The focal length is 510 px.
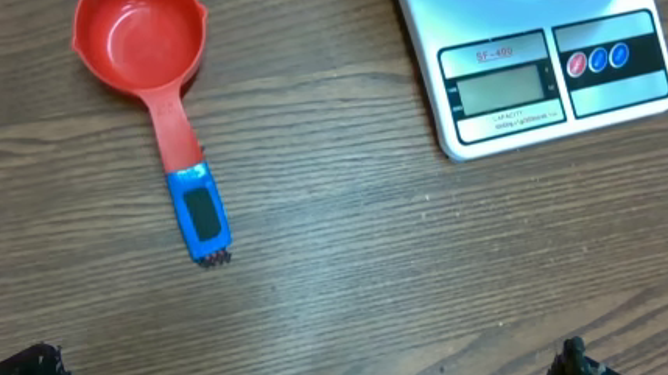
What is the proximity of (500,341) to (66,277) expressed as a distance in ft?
0.762

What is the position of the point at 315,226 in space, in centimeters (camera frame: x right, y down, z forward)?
(-1.0, 2.1, 27.5)

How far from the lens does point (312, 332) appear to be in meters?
0.264

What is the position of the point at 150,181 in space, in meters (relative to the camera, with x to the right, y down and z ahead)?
(-0.098, -0.003, 0.265)

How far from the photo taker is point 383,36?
12.01 inches

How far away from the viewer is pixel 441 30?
286 millimetres

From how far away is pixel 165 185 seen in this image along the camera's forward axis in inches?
10.48

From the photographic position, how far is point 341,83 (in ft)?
0.966

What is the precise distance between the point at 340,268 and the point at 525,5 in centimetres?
18.5

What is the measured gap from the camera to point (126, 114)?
0.887 feet

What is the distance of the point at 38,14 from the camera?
0.897 ft

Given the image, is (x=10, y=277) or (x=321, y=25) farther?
(x=321, y=25)

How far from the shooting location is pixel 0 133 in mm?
257

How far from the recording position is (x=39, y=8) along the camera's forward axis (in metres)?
0.274

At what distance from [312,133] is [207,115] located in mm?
59

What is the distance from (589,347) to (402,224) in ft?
0.415

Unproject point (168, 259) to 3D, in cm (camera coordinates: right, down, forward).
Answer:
(-8.6, 3.7, 25.9)

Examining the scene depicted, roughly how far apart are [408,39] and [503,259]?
14.0cm

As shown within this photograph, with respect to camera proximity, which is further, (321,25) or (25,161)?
(321,25)

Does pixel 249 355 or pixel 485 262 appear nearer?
pixel 249 355

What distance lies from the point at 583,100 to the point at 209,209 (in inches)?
8.72
